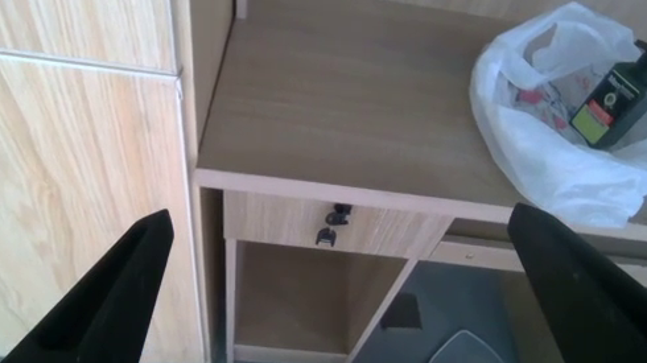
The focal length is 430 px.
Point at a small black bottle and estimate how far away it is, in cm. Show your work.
Pixel: (629, 91)
Opposite edges: (606, 75), (645, 111)
Size in pixels = √((645 - 606)² + (111 - 75)²) = 53 px
Actual size ≈ 6.7 cm
Depth = focal length × actual size / size in pixels = 430 × 6.7 / 53 = 54.4 cm
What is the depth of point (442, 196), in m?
0.505
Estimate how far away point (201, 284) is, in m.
0.687
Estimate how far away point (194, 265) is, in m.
0.632
